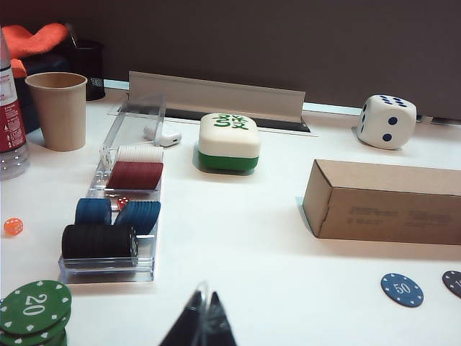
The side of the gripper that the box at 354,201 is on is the right.
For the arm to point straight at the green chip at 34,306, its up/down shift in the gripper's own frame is 3.2 inches down.
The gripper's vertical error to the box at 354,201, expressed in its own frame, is 4.4 inches down.
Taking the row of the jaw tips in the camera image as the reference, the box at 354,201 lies above it.
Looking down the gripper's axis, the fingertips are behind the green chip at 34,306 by 2.5 inches.
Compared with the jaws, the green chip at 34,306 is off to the left.
